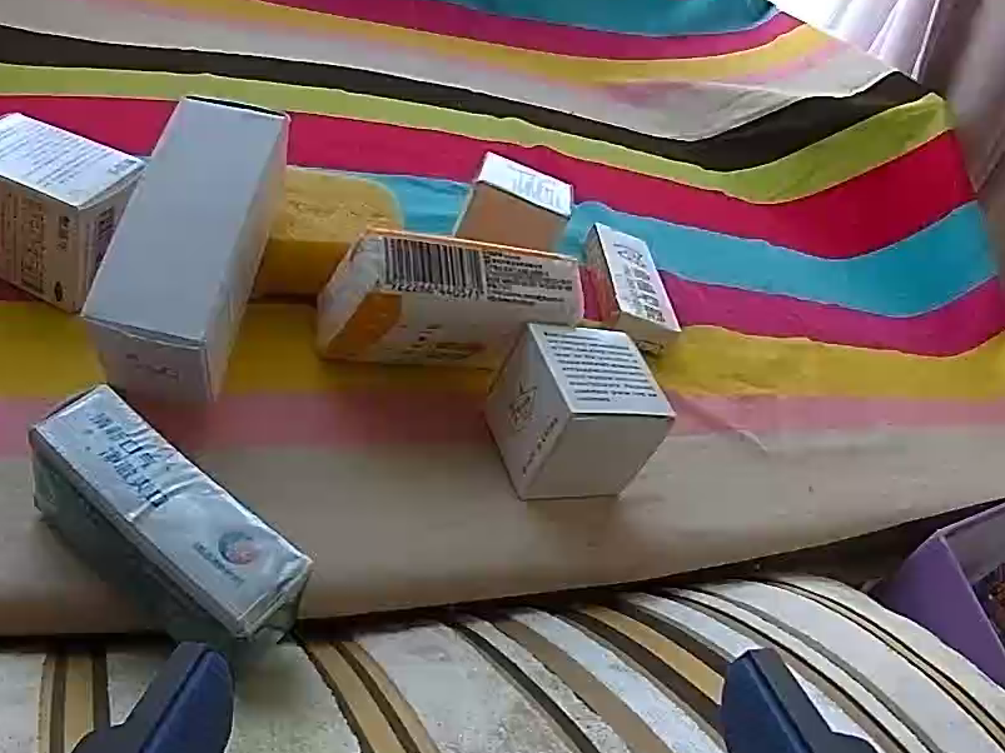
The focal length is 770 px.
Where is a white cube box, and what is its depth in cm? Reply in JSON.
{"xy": [578, 409], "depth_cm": 21.5}
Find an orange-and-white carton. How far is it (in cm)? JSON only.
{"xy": [449, 300], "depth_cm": 22.1}
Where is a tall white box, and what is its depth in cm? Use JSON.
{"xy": [188, 249], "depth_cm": 18.8}
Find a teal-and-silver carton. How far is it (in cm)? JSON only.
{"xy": [168, 520], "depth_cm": 15.2}
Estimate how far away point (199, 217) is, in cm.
19.2
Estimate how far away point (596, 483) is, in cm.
24.4
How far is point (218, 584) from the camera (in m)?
0.147
